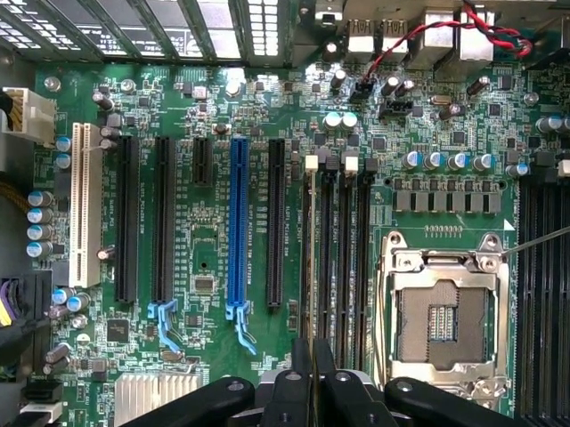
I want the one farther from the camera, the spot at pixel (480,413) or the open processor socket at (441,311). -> The open processor socket at (441,311) is further.
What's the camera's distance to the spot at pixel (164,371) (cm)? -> Roughly 19.7 cm from the viewpoint.
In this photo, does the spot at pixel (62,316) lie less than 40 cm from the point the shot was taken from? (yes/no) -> yes
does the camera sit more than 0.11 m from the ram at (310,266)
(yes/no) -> yes
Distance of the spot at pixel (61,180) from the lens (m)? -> Roughly 0.193 m from the viewpoint.
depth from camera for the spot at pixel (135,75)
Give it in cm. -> 19.8 cm from the camera.
